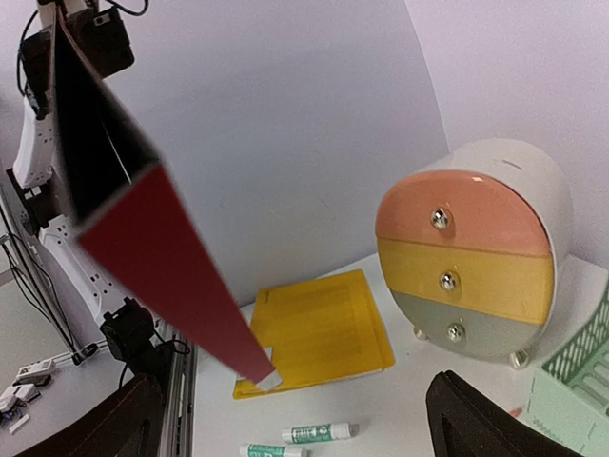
Prompt: Which one is closer to the lens, the spot at pixel (x=380, y=169) or the spot at pixel (x=465, y=27), in this image? Answer in a sentence.
Response: Of the spot at pixel (x=465, y=27) and the spot at pixel (x=380, y=169), the one nearer the lens is the spot at pixel (x=465, y=27).

Prompt: What is the depth value of the spot at pixel (x=261, y=203) in centimetres? Answer in a sentence.
Response: The camera is separated from the spot at pixel (x=261, y=203) by 69.1 cm.

Prompt: whats closer to the camera the spot at pixel (x=475, y=152) or the spot at pixel (x=125, y=21)
Answer in a sentence.
Response: Of the spot at pixel (x=475, y=152) and the spot at pixel (x=125, y=21), the camera is closer to the spot at pixel (x=475, y=152).

Prompt: At what distance from the camera does the spot at pixel (x=76, y=407) appear in centimetres? Answer in a sentence.
Response: From the viewpoint of this photo, the spot at pixel (x=76, y=407) is 48.2 cm away.

Prompt: Next, the distance between the spot at pixel (x=265, y=228) and the spot at pixel (x=475, y=152). Use centimetres. Answer in a sentence.
Response: The distance of the spot at pixel (x=265, y=228) from the spot at pixel (x=475, y=152) is about 47.1 cm.

Prompt: what is distance of the spot at pixel (x=265, y=228) to the camera
Use centimetres. Answer in a sentence.
Response: The range from the camera to the spot at pixel (x=265, y=228) is 70.7 cm.

Prompt: Work out how far the spot at pixel (x=125, y=21) is from the spot at pixel (x=76, y=407). Use centimetres. Answer in a sentence.
Response: The spot at pixel (x=125, y=21) and the spot at pixel (x=76, y=407) are 79.7 cm apart.

Prompt: How far are the spot at pixel (x=465, y=27) and the spot at pixel (x=380, y=169) from each other in centimetres? Answer in a sentence.
Response: The Euclidean distance from the spot at pixel (x=465, y=27) to the spot at pixel (x=380, y=169) measures 38.2 cm.

